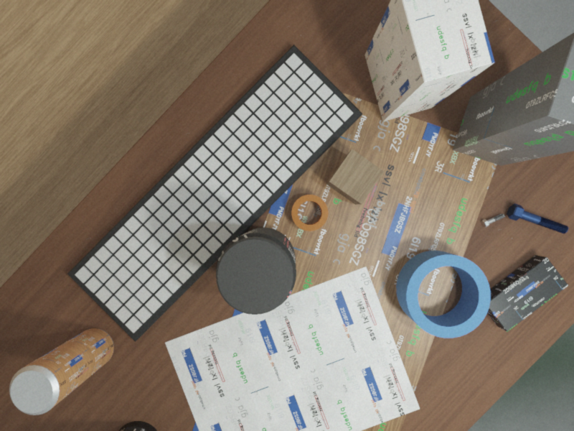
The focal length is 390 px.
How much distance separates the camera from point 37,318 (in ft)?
1.772

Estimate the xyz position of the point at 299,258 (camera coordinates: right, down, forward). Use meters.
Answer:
(0.017, 0.059, 0.533)

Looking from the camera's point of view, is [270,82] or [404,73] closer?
[404,73]

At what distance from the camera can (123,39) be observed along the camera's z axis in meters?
0.640

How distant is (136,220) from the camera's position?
518 mm

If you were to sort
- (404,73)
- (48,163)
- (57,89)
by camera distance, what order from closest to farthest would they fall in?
(404,73) → (57,89) → (48,163)

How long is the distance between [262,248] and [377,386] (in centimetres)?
28.9

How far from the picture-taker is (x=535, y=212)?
1.733ft

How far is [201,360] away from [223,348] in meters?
0.034

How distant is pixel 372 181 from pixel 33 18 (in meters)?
0.465

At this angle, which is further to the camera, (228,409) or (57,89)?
(57,89)

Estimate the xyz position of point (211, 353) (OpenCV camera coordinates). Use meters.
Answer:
(-0.105, 0.191, 0.537)

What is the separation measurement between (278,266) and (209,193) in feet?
0.573

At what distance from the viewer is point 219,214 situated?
20.34 inches

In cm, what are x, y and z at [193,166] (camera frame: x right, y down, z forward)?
(-12.4, -6.5, 51.6)

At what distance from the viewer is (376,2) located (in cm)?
52.5

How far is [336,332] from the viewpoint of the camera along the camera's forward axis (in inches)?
21.04

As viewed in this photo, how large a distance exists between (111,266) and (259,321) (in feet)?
0.697

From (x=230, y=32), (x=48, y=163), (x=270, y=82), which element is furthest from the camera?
(x=230, y=32)

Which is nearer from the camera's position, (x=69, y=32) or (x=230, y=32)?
(x=69, y=32)

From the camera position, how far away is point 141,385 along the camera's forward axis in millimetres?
540

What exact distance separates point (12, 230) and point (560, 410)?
178.2 centimetres

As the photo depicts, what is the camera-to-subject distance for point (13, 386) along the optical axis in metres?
0.406
